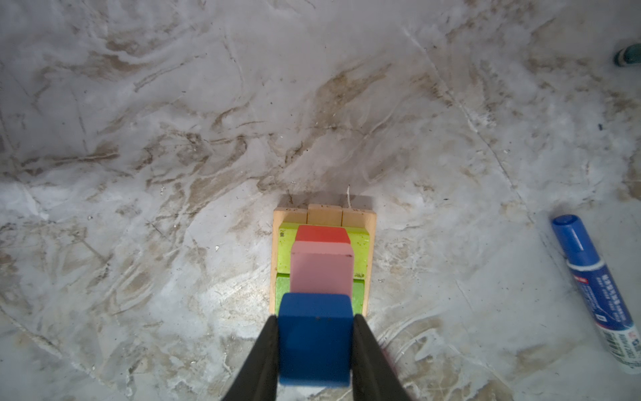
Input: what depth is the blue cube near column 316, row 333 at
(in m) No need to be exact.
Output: 0.09 m.
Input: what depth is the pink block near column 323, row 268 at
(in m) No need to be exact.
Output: 0.10 m.
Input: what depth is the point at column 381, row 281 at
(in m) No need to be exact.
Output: 0.18 m.
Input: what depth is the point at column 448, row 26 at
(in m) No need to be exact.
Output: 0.16 m.
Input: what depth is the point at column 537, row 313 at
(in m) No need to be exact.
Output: 0.18 m.
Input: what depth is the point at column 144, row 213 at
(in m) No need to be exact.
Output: 0.18 m.
